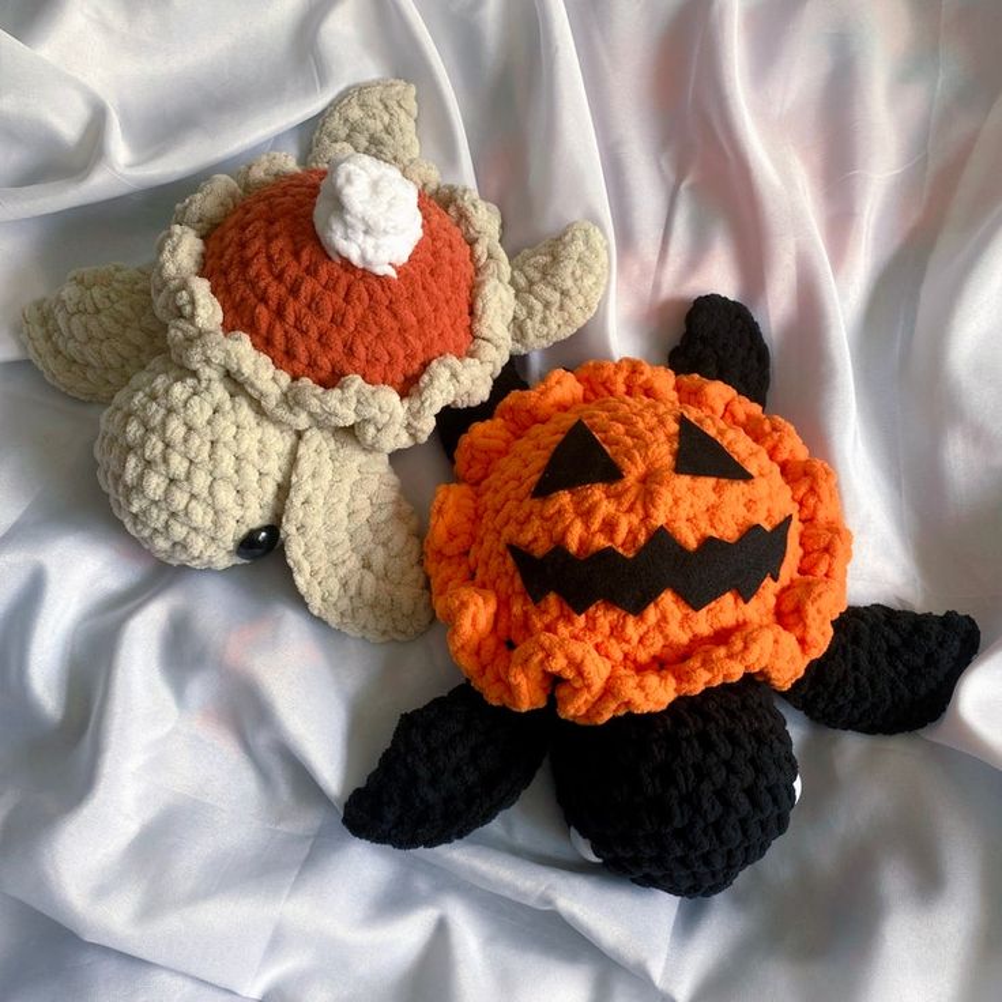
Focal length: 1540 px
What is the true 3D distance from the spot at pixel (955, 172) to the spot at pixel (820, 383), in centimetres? Roughly 11.8 centimetres.
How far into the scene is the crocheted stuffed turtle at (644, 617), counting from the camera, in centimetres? Roughly 58.8 centimetres.
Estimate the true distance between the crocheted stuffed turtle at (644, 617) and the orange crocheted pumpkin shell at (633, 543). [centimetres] Roughly 2.8 centimetres.
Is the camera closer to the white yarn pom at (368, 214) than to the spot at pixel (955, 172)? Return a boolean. True
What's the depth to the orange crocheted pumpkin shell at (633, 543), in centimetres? Roughly 59.1 centimetres.
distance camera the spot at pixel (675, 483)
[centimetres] Roughly 59.6 centimetres.
